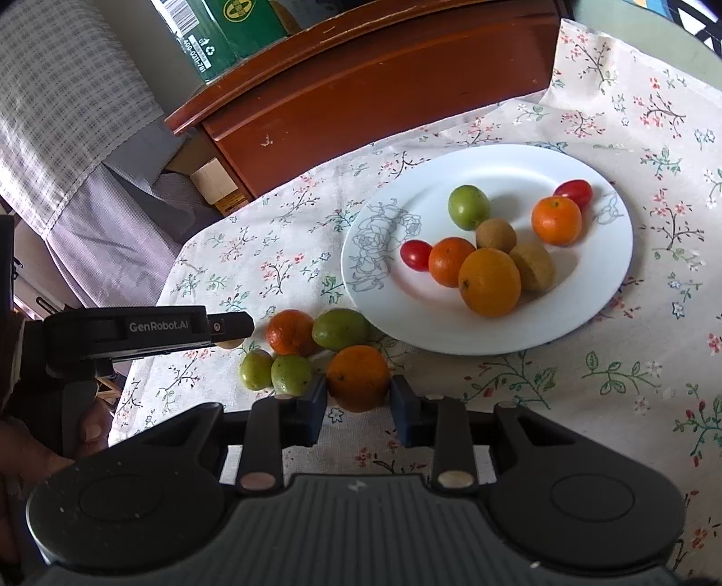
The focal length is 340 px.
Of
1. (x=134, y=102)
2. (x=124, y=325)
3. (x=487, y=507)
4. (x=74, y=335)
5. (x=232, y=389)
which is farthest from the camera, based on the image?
(x=134, y=102)

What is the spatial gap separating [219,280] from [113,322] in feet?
0.772

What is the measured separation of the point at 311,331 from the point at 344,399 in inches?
3.14

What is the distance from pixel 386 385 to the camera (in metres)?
0.137

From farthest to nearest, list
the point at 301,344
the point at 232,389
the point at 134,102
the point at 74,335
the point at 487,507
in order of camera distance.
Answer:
the point at 134,102 > the point at 232,389 > the point at 301,344 > the point at 74,335 > the point at 487,507

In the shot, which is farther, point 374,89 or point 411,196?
point 374,89

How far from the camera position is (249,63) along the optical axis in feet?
0.880

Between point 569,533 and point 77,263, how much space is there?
735 millimetres

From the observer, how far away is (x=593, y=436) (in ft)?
0.373

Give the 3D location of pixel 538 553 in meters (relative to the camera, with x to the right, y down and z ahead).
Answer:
(0.028, 0.039, 0.034)

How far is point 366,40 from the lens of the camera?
26.5 centimetres

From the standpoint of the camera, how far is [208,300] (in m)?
0.322

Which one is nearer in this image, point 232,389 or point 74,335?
point 74,335

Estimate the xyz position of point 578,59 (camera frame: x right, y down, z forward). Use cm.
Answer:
(21.2, -23.0, 21.5)

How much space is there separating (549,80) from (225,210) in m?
0.557

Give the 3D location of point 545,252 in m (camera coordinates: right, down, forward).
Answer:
(0.098, -0.022, 0.159)

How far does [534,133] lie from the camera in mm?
270

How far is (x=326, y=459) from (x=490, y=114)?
0.363 metres

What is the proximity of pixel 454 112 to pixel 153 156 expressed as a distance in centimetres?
50.8

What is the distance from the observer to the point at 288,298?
0.865ft

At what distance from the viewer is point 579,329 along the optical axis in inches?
5.75

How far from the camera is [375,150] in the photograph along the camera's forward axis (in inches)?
13.73

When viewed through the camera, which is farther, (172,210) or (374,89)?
(172,210)
